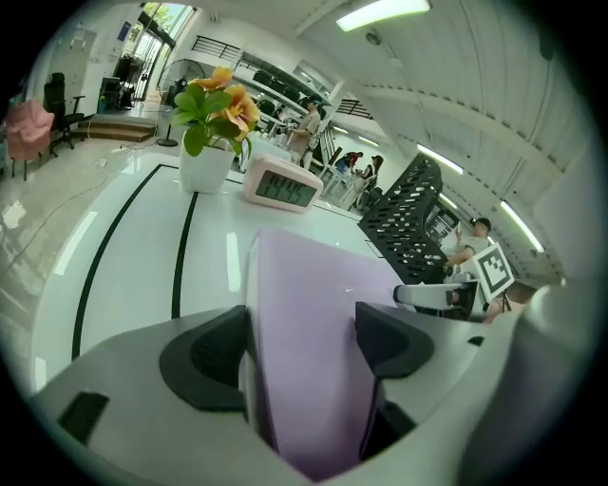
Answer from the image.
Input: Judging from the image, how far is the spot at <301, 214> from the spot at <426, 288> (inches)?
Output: The segment joining the spot at <301, 214> and the spot at <426, 288> has a length of 9.9 inches.
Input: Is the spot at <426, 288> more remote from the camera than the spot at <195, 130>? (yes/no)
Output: yes
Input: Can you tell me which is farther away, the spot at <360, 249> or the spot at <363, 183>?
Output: Of the spot at <360, 249> and the spot at <363, 183>, the one sitting further away is the spot at <363, 183>.
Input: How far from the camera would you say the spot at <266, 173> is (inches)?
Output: In camera coordinates, the spot at <266, 173> has a depth of 8.0 inches.
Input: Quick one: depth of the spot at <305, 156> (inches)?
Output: The depth of the spot at <305, 156> is 86.8 inches.
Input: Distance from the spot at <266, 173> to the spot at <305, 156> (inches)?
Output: A string stretched from the spot at <305, 156> to the spot at <266, 173> would measure 93.5 inches.
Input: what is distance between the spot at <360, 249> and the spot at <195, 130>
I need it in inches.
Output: Measured point to point, the spot at <360, 249> and the spot at <195, 130> are 14.6 inches apart.
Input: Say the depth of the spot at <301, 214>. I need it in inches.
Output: The z-distance from the camera to the spot at <301, 214> is 11.8 inches.
